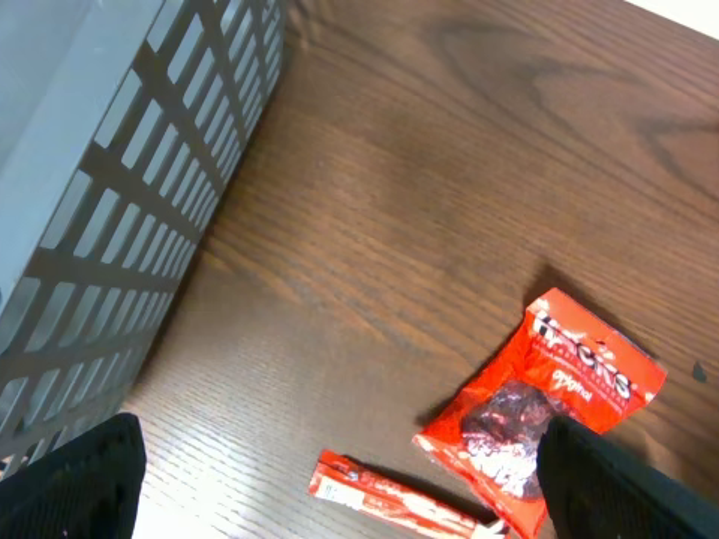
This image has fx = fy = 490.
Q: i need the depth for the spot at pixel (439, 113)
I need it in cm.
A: around 40.4 cm
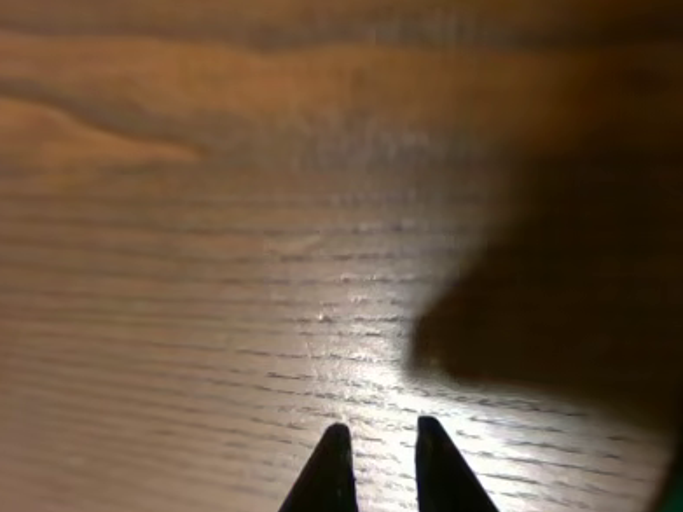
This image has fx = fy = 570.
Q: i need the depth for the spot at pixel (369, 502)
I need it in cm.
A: around 12.1 cm
